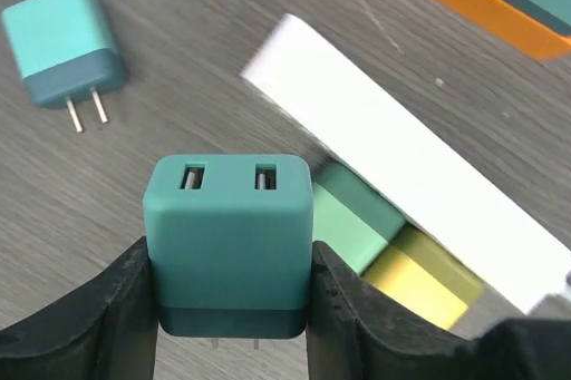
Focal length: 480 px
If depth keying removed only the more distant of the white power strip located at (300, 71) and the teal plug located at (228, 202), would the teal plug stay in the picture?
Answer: yes
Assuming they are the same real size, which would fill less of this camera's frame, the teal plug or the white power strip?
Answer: the white power strip
